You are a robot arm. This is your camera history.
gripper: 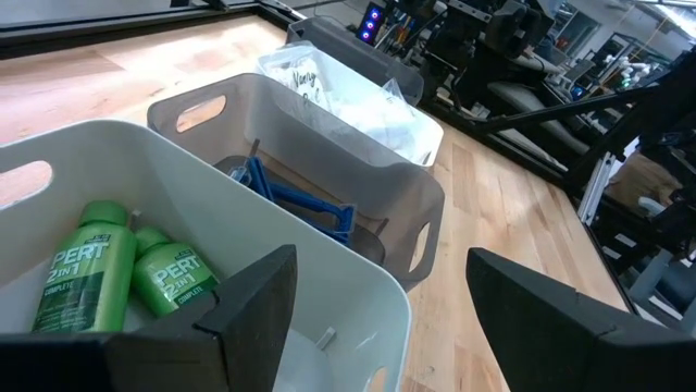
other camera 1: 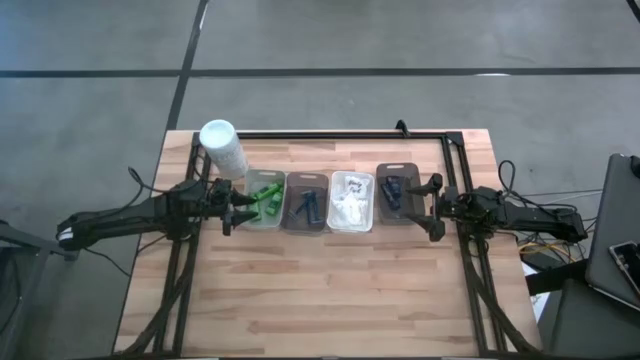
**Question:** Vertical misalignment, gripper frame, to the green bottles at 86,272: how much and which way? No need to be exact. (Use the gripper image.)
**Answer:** down: 0.05m

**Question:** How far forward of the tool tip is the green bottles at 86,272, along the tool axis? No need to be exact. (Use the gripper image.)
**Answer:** about 0.07m

